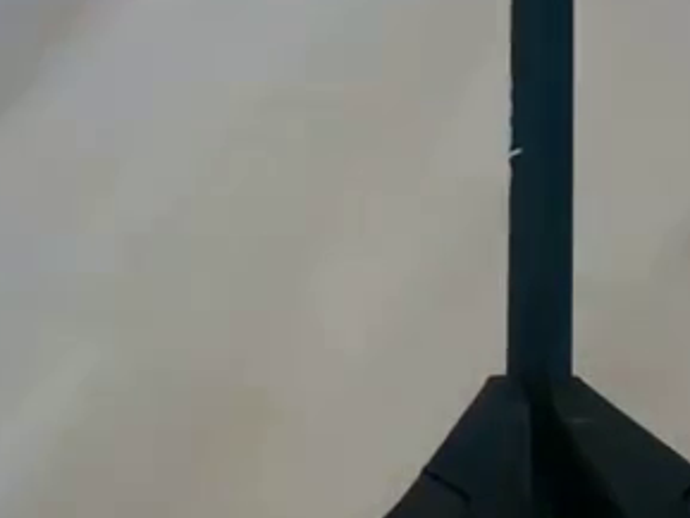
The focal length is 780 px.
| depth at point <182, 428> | 29.5 cm |
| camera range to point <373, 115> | 30.1 cm |
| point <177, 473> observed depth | 29.3 cm |
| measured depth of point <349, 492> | 28.1 cm |
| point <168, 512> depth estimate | 29.2 cm |
